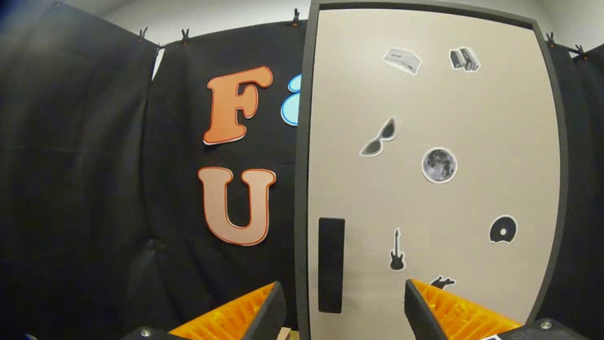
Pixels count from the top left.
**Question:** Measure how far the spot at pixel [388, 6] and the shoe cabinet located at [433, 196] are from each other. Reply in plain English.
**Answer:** I get 12.4 inches.

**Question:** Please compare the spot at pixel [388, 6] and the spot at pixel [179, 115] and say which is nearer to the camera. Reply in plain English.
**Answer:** The spot at pixel [388, 6] is in front.

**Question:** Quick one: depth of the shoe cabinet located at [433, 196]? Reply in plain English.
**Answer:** About 10.9 inches.

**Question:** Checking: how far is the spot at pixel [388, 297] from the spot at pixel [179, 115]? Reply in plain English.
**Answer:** I get 38.7 inches.

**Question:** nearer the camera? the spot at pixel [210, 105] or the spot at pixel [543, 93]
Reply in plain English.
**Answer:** The spot at pixel [543, 93] sits closer.

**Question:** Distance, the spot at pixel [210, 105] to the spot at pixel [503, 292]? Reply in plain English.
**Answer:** I get 40.1 inches.

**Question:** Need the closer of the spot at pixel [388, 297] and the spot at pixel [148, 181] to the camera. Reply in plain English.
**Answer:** It's the spot at pixel [388, 297].

